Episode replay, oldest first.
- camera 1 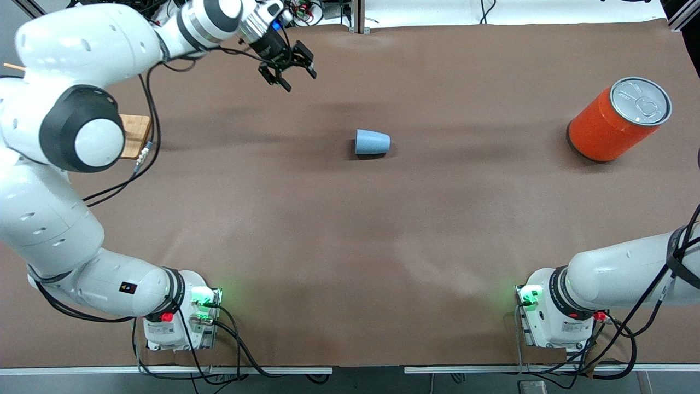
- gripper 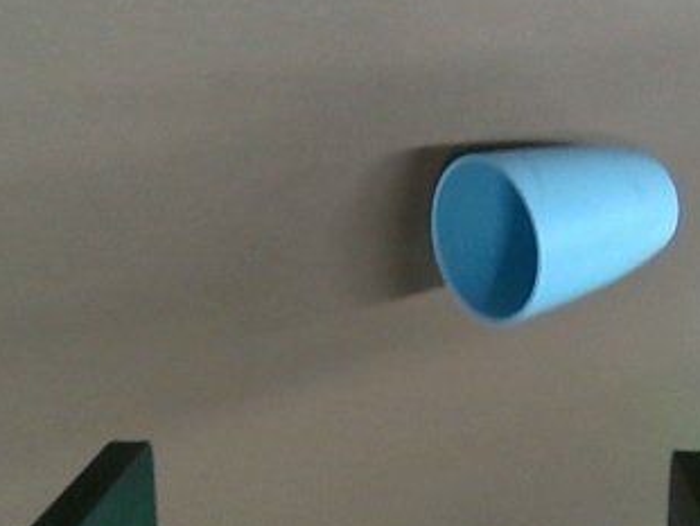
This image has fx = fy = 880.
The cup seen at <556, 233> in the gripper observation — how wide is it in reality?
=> about 7.0 centimeters
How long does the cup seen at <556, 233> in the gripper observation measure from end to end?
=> about 12.0 centimeters
